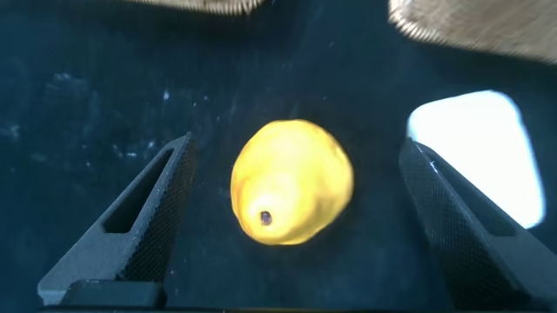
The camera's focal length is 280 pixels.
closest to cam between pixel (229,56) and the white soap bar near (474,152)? the white soap bar near (474,152)
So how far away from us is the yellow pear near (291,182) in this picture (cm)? 12.6 cm
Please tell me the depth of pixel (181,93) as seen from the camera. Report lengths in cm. 20.2 cm
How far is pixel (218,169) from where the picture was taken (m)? 0.198 m
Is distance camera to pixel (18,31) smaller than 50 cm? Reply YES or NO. YES
